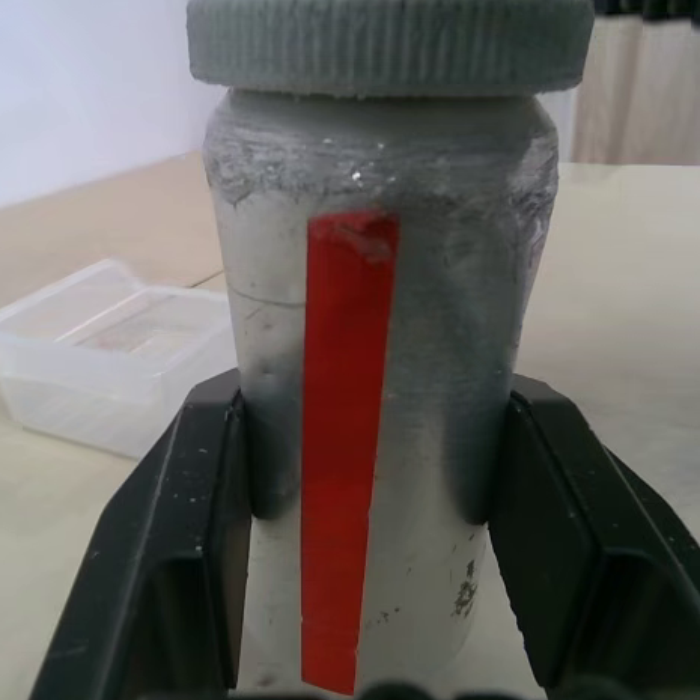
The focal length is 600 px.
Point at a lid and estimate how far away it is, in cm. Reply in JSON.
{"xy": [389, 41], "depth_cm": 5.5}
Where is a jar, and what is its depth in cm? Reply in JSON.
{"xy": [374, 425], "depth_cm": 6.9}
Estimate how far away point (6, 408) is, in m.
0.26
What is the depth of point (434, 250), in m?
0.06
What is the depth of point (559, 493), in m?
0.07
